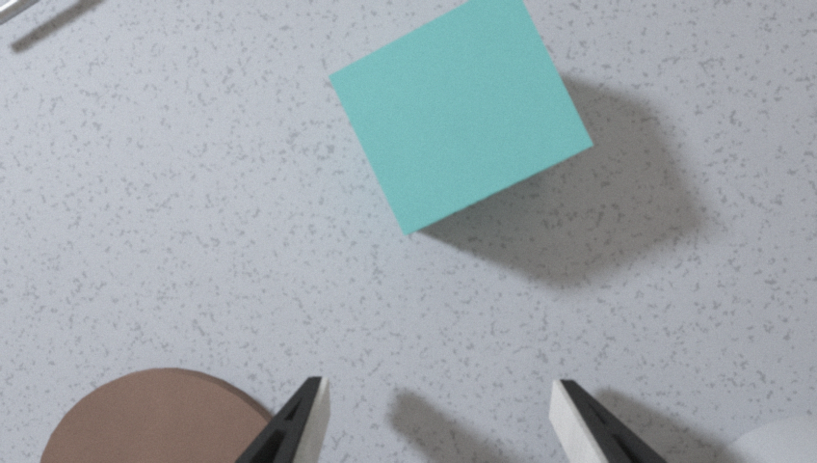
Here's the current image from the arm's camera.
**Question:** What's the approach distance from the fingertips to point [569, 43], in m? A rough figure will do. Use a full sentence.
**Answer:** In the gripper's forward direction, the gap from the tips to point [569, 43] measures 0.04 metres.

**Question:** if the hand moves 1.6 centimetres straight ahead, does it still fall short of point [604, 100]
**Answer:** Yes

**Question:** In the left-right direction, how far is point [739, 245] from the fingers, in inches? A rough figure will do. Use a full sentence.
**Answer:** The lateral move that lines the hand up with point [739, 245] is 4 inches to the right.

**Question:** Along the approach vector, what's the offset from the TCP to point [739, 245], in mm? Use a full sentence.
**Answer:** Along the gripper's pointing direction, point [739, 245] lies ahead of the fingertips by 16 millimetres.

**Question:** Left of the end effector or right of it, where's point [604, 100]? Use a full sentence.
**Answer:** The side of the gripper that point [604, 100] is on is the right.

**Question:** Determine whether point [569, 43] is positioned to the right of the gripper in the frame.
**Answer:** Yes

